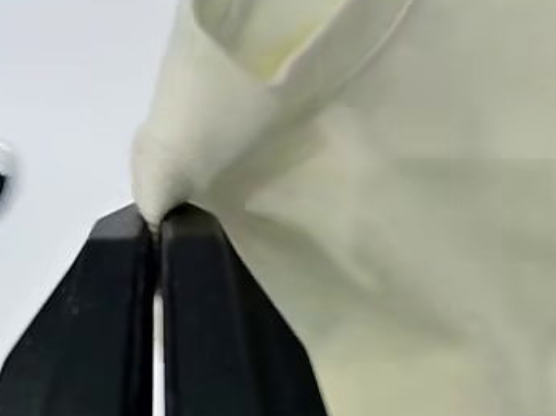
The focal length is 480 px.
what depth is the point at (x=239, y=279) at
Report lengths in centimeters. Answer in a sentence.
=> In this image, the depth of the point at (x=239, y=279) is roughly 6.9 centimetres.
camera to the point at (x=8, y=234) distance pls
Report lengths in centimeters. Answer in a sentence.
=> In camera coordinates, the point at (x=8, y=234) has a depth of 23.4 centimetres.
how far apart the point at (x=34, y=218) and the point at (x=188, y=287)
Report lengths in centimeters. Answer in a sentence.
=> Between the point at (x=34, y=218) and the point at (x=188, y=287), the distance is 20.3 centimetres.
Compute the depth of the point at (x=68, y=282) in camera coordinates. Report lengths in centimeters. Answer in a sentence.
=> The distance between the lens and the point at (x=68, y=282) is 6.7 centimetres.
